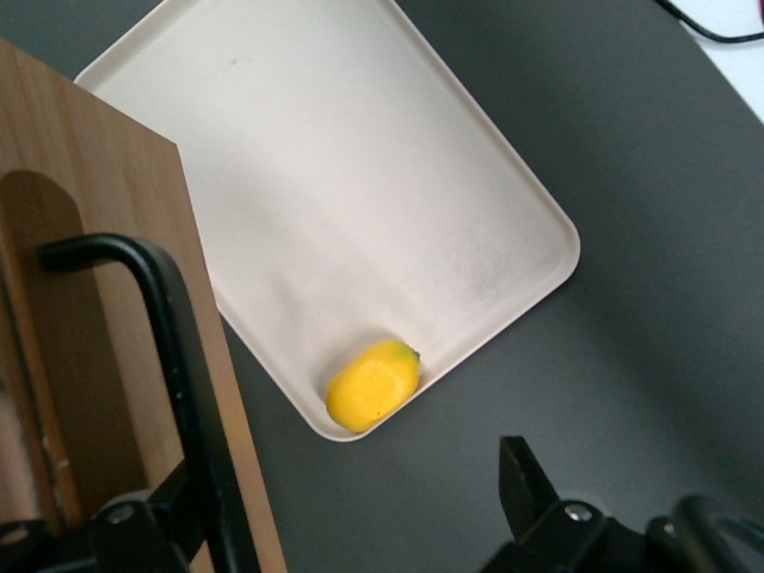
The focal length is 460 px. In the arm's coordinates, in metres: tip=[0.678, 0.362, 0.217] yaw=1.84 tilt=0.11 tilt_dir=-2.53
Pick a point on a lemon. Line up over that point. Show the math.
Lemon: at (375, 386)
Going straight down, the gripper lands at: (386, 351)
Error right in the image ≈ -0.009 m
Error up in the image ≈ -0.025 m
Image right, in the arm's axes = (cos(yaw), sin(yaw)) = (cos(1.84), sin(1.84)) = (-0.266, 0.964)
Image up, in the arm's axes = (-sin(yaw), cos(yaw)) = (-0.964, -0.266)
Move = error right × image right + error up × image up = -0.009 × (-0.266, 0.964) + (-0.025) × (-0.964, -0.266) = (0.026, -0.002) m
Target = tip + move = (0.678, 0.362) + (0.026, -0.002) = (0.704, 0.360) m
Length of the move = √(0.026² + (-0.002)²) = 0.026 m
Already lined up (within 0.02 m)? 0.026 ≥ 0.02, so no
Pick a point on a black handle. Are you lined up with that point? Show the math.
Black handle: at (179, 358)
Going straight down, the gripper lands at: (386, 351)
Error right in the image ≈ -0.038 m
Error up in the image ≈ 0.038 m
Image right, in the arm's axes = (cos(yaw), sin(yaw)) = (cos(1.84), sin(1.84)) = (-0.266, 0.964)
Image up, in the arm's axes = (-sin(yaw), cos(yaw)) = (-0.964, -0.266)
Move = error right × image right + error up × image up = -0.038 × (-0.266, 0.964) + 0.038 × (-0.964, -0.266) = (-0.027, -0.047) m
Target = tip + move = (0.678, 0.362) + (-0.027, -0.047) = (0.651, 0.315) m
Length of the move = √((-0.027)² + (-0.047)²) = 0.054 m
Lined up (within 0.02 m)? 0.054 ≥ 0.02, so no
